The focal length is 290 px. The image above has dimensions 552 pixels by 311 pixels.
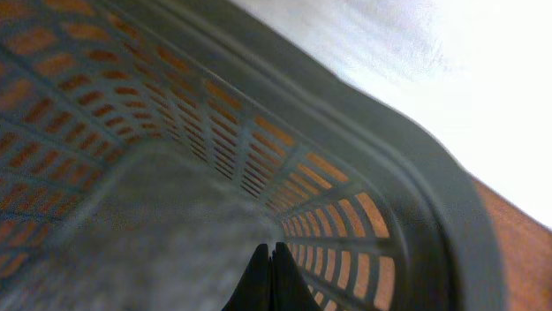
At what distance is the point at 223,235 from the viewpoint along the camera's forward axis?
34.0 centimetres

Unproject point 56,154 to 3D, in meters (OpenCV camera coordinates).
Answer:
(-0.210, -0.001, 0.270)

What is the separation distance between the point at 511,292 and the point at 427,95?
0.967 ft

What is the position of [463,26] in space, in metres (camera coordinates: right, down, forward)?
(0.176, -0.122, 0.269)

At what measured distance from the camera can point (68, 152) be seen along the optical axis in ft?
0.921

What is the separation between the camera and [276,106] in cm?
14.4

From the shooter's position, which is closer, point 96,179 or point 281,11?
point 96,179

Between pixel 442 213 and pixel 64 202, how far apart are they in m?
0.360

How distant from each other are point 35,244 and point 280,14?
0.414 metres

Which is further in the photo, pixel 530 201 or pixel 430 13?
pixel 530 201

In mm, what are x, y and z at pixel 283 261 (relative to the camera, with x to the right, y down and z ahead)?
(2, 30, 80)

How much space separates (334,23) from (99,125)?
0.299 m

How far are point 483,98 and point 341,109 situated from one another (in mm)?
282

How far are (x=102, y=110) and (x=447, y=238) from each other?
30.4 cm

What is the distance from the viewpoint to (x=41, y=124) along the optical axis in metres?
0.238

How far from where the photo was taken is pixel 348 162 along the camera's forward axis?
0.141 metres

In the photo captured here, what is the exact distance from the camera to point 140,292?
0.314 m

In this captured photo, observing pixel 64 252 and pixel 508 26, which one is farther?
pixel 64 252

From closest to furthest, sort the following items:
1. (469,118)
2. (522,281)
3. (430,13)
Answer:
(430,13)
(469,118)
(522,281)

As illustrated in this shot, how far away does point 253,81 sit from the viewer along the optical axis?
0.140m

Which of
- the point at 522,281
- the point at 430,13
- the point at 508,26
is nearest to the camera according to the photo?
the point at 508,26

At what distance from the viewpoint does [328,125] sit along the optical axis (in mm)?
132

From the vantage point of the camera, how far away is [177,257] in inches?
12.89
